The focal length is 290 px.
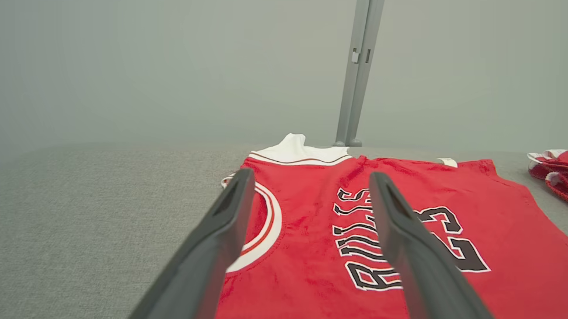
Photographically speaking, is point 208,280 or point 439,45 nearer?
point 208,280

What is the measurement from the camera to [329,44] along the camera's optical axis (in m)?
0.702

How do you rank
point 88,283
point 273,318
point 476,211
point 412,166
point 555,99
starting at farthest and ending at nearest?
point 555,99
point 412,166
point 476,211
point 88,283
point 273,318

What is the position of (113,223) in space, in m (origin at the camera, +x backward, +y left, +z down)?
(-0.293, 0.172, 0.065)

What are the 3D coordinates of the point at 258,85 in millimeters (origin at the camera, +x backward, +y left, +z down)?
(-735, 63, -189)

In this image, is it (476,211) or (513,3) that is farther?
(513,3)

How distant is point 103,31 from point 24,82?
24.1cm

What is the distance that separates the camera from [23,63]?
26.34 inches

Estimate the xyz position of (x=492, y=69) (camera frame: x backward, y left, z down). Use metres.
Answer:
(-0.770, -0.595, -0.257)

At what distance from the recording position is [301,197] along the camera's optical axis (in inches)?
13.02

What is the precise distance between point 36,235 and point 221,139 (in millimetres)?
540

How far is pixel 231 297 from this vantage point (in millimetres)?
219

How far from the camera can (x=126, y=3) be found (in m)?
0.628

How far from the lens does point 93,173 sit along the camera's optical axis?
0.375m

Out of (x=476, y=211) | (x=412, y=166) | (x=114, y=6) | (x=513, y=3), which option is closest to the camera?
(x=476, y=211)

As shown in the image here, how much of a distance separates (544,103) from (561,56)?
14.2 cm

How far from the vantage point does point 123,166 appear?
393 mm

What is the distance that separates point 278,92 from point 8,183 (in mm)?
551

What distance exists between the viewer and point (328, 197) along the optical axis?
0.328 meters

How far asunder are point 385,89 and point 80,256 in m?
0.748

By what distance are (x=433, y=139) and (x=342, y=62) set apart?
393mm

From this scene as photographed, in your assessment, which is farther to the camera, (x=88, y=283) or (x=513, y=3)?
(x=513, y=3)

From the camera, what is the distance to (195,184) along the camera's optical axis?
14.12 inches
